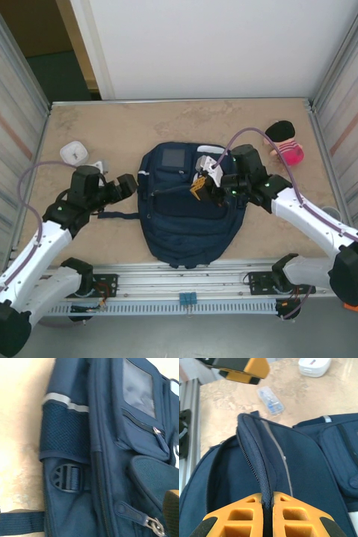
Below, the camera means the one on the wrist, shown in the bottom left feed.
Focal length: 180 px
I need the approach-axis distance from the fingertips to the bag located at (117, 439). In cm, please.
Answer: 12.2 centimeters
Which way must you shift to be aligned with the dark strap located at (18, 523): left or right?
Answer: left
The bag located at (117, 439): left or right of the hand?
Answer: right
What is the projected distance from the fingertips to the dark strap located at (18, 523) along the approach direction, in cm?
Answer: 7.8 centimeters
